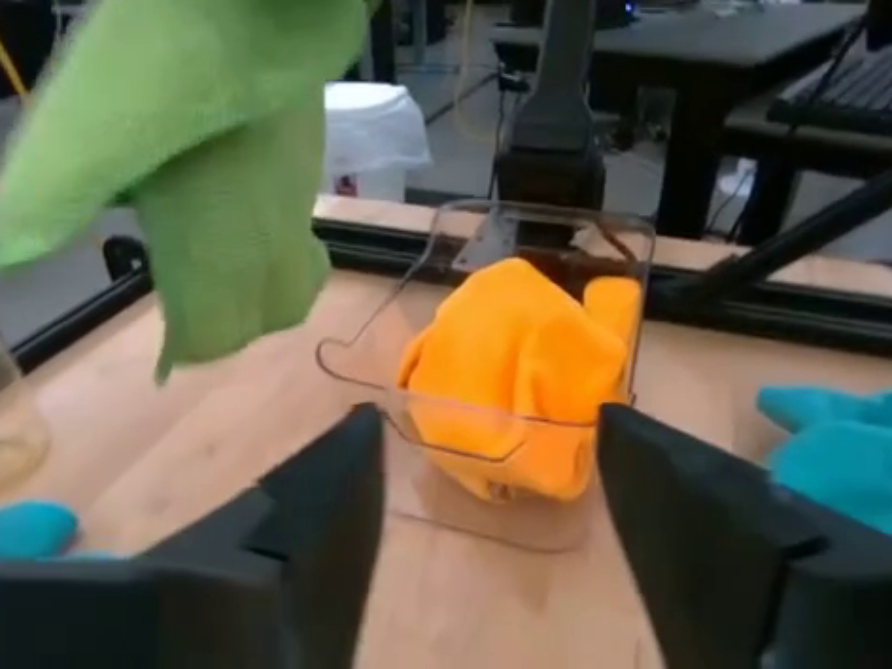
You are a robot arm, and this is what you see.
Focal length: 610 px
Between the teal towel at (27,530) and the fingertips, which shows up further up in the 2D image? In the 2D image, the fingertips appear further up.
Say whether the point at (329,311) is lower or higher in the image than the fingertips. In the image, the point at (329,311) appears higher than the fingertips.
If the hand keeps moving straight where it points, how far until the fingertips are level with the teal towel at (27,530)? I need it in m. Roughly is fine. 0.18 meters ahead.
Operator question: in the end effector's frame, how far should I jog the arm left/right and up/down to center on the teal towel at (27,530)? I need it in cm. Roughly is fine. In the gripper's frame, pointing the fingers straight at the teal towel at (27,530) calls for a shift of 24 centimeters to the left and 16 centimeters down.
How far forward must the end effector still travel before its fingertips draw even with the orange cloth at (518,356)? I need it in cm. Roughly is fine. I'd say 26 centimeters.
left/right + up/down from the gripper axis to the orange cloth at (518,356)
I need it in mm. It's 41 millimeters to the right and 87 millimeters down in the gripper's frame.
